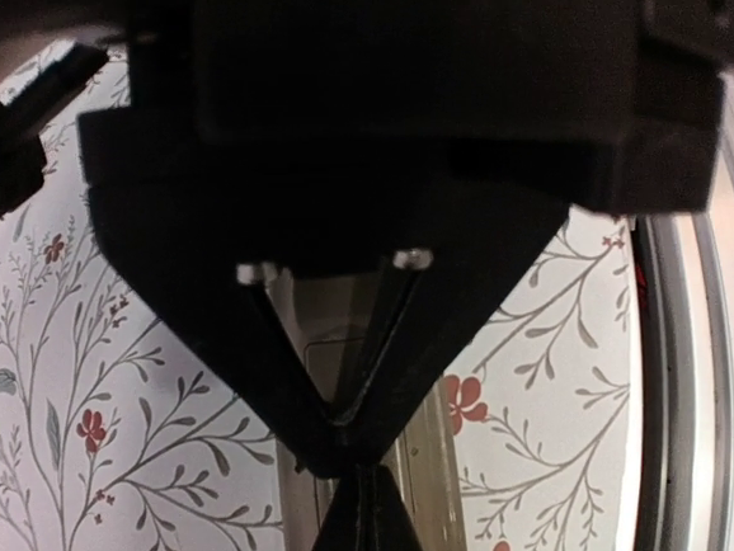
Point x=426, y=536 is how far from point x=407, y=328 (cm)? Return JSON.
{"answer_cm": 6.2}

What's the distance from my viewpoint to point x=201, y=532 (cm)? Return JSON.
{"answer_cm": 11.7}

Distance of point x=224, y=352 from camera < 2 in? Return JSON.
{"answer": false}

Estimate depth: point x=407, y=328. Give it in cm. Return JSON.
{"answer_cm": 7.1}

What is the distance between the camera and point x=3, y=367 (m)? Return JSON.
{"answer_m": 0.147}

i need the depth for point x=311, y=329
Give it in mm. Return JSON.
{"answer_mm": 114}

